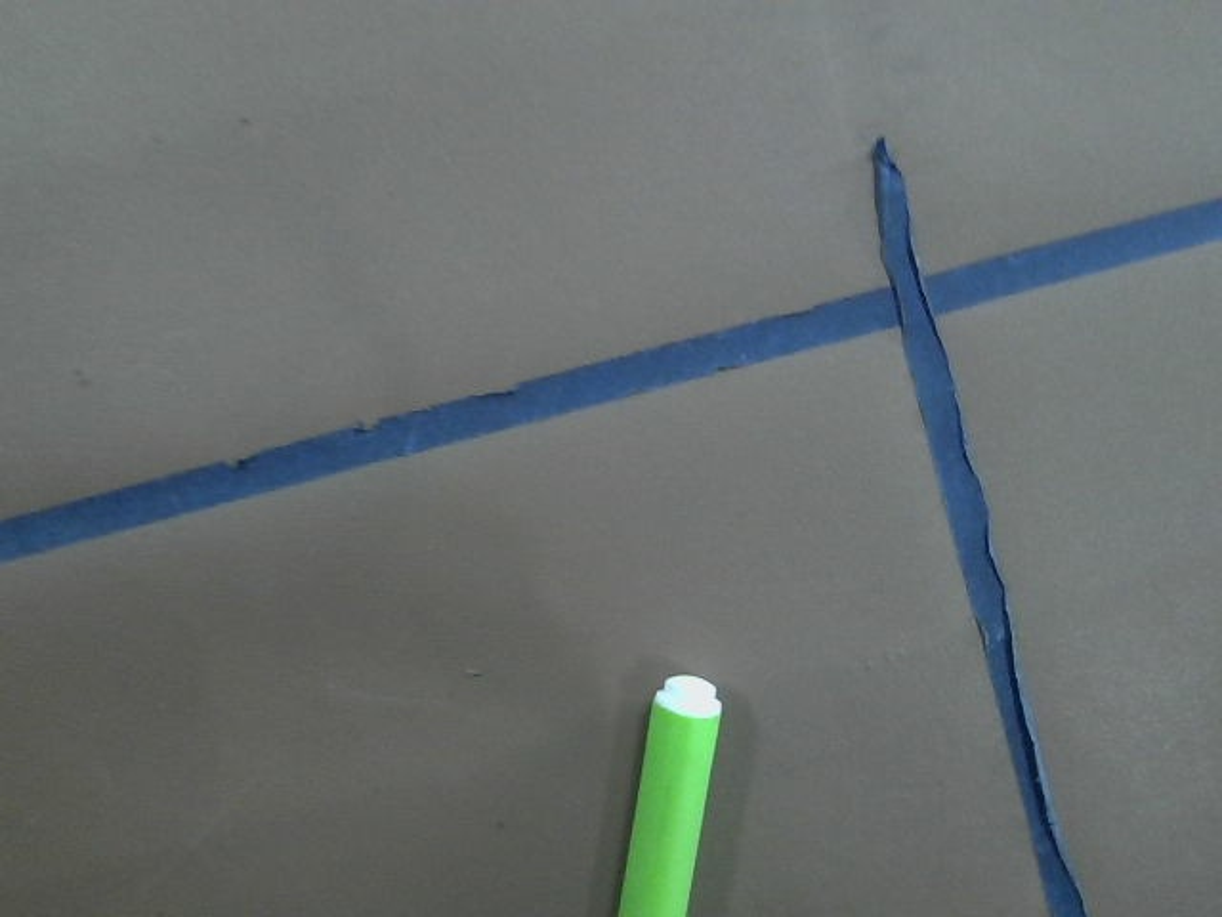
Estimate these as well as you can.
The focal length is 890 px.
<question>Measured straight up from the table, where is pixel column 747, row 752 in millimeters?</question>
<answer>Its height is 0mm.</answer>
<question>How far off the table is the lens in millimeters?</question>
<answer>It's 214mm up.</answer>
